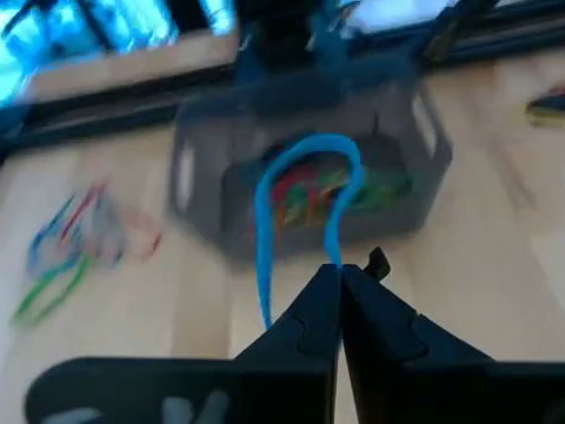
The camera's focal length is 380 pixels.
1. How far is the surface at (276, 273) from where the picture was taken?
30.7 centimetres
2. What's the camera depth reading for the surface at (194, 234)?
35.1 centimetres
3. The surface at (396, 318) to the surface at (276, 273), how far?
24.0 centimetres
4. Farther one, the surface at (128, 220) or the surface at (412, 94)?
the surface at (128, 220)
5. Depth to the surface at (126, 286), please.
33.8 centimetres
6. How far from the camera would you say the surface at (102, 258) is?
36.3 centimetres
